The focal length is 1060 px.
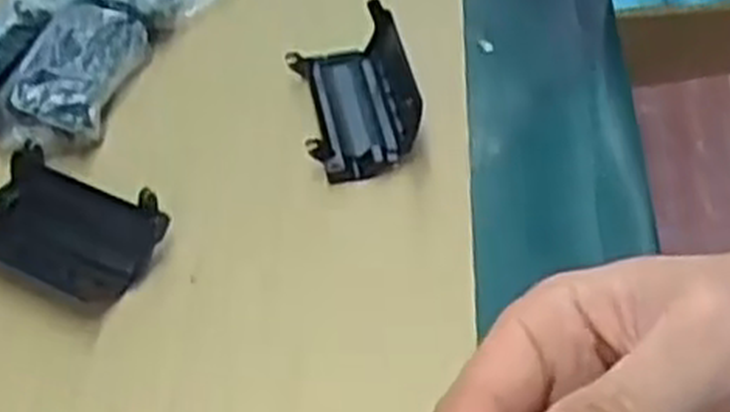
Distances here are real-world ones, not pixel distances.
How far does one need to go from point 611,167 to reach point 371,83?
10.6 centimetres

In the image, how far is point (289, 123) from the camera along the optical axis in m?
0.42

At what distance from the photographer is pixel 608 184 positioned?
0.44 meters

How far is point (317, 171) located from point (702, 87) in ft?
1.31

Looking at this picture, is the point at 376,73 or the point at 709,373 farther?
the point at 376,73

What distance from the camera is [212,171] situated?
42.1cm

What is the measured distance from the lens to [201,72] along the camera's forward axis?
462 millimetres

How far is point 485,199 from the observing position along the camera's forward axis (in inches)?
16.62

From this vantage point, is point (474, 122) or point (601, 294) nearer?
point (601, 294)

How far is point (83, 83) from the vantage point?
43.6cm

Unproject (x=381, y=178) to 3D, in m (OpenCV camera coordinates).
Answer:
(0.006, -0.011, 0.413)

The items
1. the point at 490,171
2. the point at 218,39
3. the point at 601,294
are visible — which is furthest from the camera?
the point at 218,39

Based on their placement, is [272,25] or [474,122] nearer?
[474,122]

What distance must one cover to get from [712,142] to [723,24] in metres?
0.08

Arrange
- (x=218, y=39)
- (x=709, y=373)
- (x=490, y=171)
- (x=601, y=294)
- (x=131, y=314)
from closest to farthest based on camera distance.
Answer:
(x=709, y=373), (x=601, y=294), (x=131, y=314), (x=490, y=171), (x=218, y=39)

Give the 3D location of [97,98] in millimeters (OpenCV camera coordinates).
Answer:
(-110, -44, 437)

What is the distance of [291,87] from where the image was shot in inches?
17.44

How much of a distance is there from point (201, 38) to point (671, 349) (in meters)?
0.32

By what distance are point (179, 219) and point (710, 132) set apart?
44.0 centimetres

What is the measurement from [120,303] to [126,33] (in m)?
0.14

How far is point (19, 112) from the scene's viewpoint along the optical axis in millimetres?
421

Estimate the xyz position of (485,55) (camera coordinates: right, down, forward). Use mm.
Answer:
(54, -67, 473)

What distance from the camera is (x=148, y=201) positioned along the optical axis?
15.02 inches
